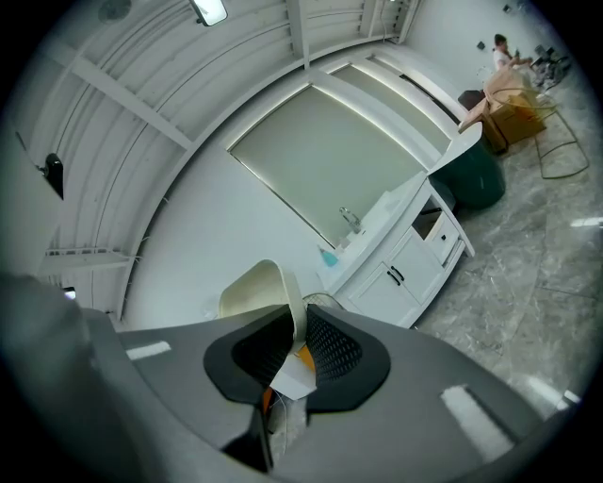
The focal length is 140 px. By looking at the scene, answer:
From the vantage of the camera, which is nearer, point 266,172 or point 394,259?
point 394,259

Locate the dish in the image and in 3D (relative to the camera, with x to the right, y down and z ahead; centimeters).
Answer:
(258, 288), at (-4.5, 5.3, 14.0)

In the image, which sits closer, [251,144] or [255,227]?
[255,227]

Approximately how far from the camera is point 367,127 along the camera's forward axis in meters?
1.399

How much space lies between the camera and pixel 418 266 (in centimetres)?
72.6

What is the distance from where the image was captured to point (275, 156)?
1460 millimetres

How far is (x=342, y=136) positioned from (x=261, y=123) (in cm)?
103.0

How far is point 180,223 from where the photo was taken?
1383 mm

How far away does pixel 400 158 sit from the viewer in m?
1.361

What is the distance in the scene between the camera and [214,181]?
1.357 metres

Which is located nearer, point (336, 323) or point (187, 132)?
point (336, 323)

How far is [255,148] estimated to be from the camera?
1481mm

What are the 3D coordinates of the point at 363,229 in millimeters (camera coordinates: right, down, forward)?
(521, -66, 1145)

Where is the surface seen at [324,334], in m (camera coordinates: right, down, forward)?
(0.015, 0.062, 0.080)

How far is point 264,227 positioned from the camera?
1.295 metres

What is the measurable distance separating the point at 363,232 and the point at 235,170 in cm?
140.1

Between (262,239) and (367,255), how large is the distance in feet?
3.043

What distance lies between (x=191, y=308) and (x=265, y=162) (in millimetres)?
1930

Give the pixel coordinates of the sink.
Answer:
[377, 225]
